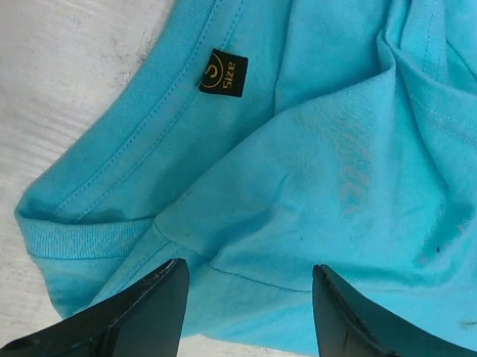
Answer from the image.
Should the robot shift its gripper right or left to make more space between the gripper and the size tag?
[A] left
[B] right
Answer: [B]
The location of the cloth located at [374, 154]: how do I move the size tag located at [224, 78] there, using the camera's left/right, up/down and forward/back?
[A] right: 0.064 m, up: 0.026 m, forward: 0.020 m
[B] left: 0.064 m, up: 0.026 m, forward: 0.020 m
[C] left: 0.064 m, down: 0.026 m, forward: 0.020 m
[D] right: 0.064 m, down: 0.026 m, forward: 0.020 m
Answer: [D]
